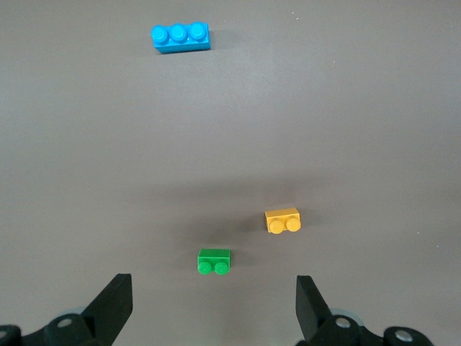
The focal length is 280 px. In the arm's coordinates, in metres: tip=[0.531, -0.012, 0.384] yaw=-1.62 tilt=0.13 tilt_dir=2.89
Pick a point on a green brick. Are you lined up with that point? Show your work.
Green brick: pixel (212, 259)
Where the gripper would land: (232, 165)
Offset right in the image ~ -0.043 m
Offset up in the image ~ -0.180 m
Image right, in the arm's axes = (cos(yaw), sin(yaw)) = (cos(-1.62), sin(-1.62)) = (-0.049, -0.999)
Image up, in the arm's axes = (-sin(yaw), cos(yaw)) = (0.999, -0.049)
Move = offset right * image right + offset up * image up = -0.043 * (-0.049, -0.999) + (-0.180) * (0.999, -0.049) = (-0.178, 0.052) m
New position = tip + move = (0.531, -0.012) + (-0.178, 0.052) = (0.353, 0.040) m
Length of the move = sqrt((-0.178)**2 + 0.052**2) = 0.185 m
Lined up (within 0.02 m)? 0.185 >= 0.02, so no
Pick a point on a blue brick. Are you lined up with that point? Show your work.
Blue brick: pixel (178, 37)
Where the gripper would land: (232, 165)
Offset right in the image ~ -0.083 m
Offset up in the image ~ 0.221 m
Image right, in the arm's axes = (cos(yaw), sin(yaw)) = (cos(-1.62), sin(-1.62)) = (-0.049, -0.999)
Image up, in the arm's axes = (-sin(yaw), cos(yaw)) = (0.999, -0.049)
Move = offset right * image right + offset up * image up = -0.083 * (-0.049, -0.999) + 0.221 * (0.999, -0.049) = (0.225, 0.072) m
New position = tip + move = (0.531, -0.012) + (0.225, 0.072) = (0.756, 0.060) m
Length of the move = sqrt(0.225**2 + 0.072**2) = 0.236 m
Lined up (within 0.02 m)? 0.236 >= 0.02, so no
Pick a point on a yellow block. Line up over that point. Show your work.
Yellow block: pixel (281, 220)
Where the gripper would land: (232, 165)
Offset right in the image ~ 0.090 m
Offset up in the image ~ -0.100 m
Image right, in the arm's axes = (cos(yaw), sin(yaw)) = (cos(-1.62), sin(-1.62)) = (-0.049, -0.999)
Image up, in the arm's axes = (-sin(yaw), cos(yaw)) = (0.999, -0.049)
Move = offset right * image right + offset up * image up = 0.090 * (-0.049, -0.999) + (-0.100) * (0.999, -0.049) = (-0.104, -0.085) m
New position = tip + move = (0.531, -0.012) + (-0.104, -0.085) = (0.427, -0.097) m
Length of the move = sqrt((-0.104)**2 + (-0.085)**2) = 0.134 m
Lined up already (within 0.02 m)? 0.134 >= 0.02, so no
